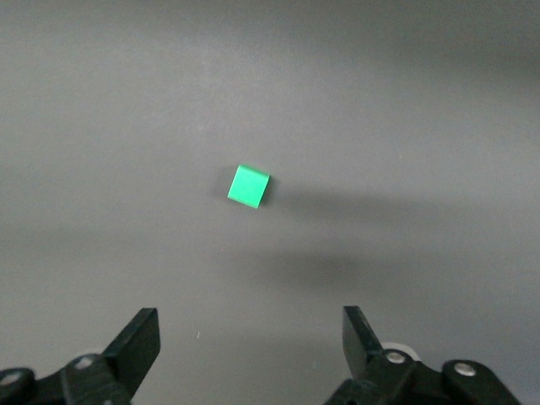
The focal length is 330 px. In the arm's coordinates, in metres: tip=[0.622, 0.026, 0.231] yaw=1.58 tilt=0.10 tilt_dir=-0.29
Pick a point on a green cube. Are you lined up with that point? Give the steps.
Green cube: at (250, 181)
Where the gripper would land: (269, 222)
Offset right in the picture ≈ -0.020 m
Offset up in the picture ≈ 0.052 m
Picture right, in the arm's axes = (cos(yaw), sin(yaw)) = (cos(1.58), sin(1.58)) = (-0.009, 1.000)
Picture up, in the arm's axes = (-sin(yaw), cos(yaw)) = (-1.000, -0.009)
Move = offset right × picture right + offset up × picture up = -0.020 × (-0.009, 1.000) + 0.052 × (-1.000, -0.009) = (-0.052, -0.020) m
New position = tip + move = (0.622, 0.026) + (-0.052, -0.020) = (0.570, 0.006) m
Distance to move = √((-0.052)² + (-0.020)²) = 0.056 m
Lined up (within 0.02 m)? 0.056 ≥ 0.02, so no
